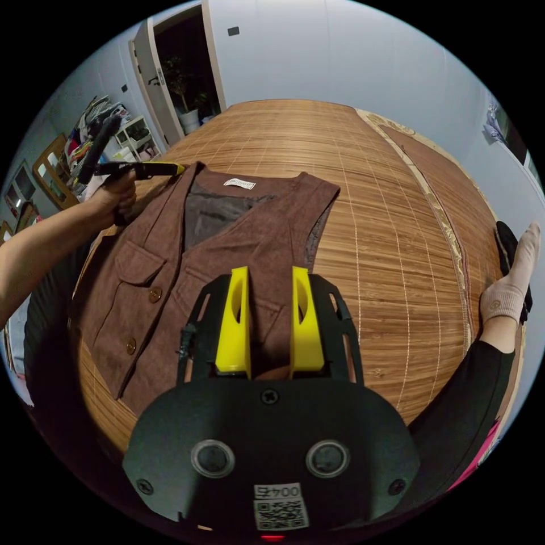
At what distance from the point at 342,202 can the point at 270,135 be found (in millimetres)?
378

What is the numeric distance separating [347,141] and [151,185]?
0.616 metres

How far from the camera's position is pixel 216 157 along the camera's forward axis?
349 mm

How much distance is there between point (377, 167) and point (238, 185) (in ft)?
1.174

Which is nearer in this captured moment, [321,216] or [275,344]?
[275,344]

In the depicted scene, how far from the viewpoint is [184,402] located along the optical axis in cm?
4.0

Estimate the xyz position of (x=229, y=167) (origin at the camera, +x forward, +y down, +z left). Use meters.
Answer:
(0.320, -0.262, 0.108)

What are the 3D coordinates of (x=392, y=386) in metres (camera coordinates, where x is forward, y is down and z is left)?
(0.137, 0.139, -0.149)

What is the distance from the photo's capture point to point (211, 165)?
0.333 metres

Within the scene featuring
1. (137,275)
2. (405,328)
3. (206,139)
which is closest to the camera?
(405,328)

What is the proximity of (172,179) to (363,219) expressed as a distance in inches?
17.58

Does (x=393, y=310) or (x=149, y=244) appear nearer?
(x=393, y=310)

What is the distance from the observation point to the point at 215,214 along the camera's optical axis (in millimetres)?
246

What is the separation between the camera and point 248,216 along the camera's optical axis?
0.765ft

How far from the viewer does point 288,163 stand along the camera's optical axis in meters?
0.311

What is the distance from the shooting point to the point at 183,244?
0.230 m

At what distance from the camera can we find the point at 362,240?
0.218m

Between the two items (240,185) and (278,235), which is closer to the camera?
(278,235)

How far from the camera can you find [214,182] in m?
0.290

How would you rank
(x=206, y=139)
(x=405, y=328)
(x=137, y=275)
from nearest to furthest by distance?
(x=405, y=328) < (x=137, y=275) < (x=206, y=139)

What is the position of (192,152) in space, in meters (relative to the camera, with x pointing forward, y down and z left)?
(0.383, -0.402, 0.269)

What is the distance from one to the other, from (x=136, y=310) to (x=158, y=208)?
0.211m

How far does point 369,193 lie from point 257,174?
0.776ft
